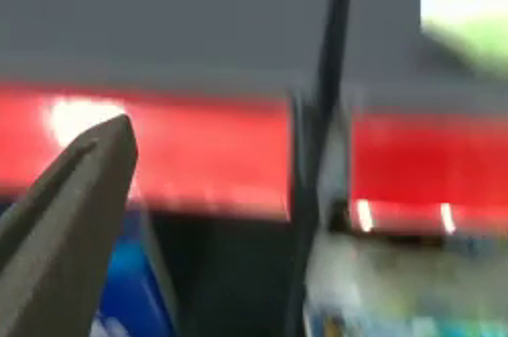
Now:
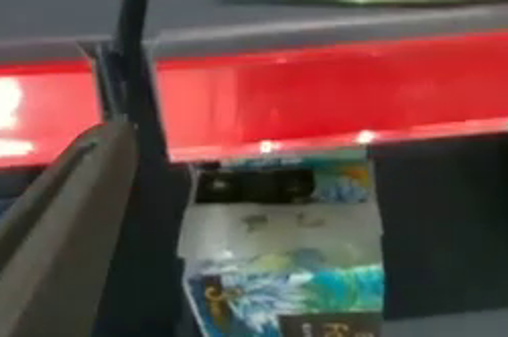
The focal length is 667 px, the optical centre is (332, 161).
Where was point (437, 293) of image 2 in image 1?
out of view
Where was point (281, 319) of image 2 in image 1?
out of view
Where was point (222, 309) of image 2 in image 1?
out of view
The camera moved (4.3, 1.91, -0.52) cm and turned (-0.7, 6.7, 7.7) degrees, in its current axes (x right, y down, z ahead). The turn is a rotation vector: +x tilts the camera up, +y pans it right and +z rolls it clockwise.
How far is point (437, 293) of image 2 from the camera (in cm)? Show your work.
In image 1: out of view, so can't triangulate
Estimated depth ≈ 65.5 cm
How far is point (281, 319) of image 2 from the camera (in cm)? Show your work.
In image 1: out of view, so can't triangulate
Estimated depth ≈ 48.6 cm
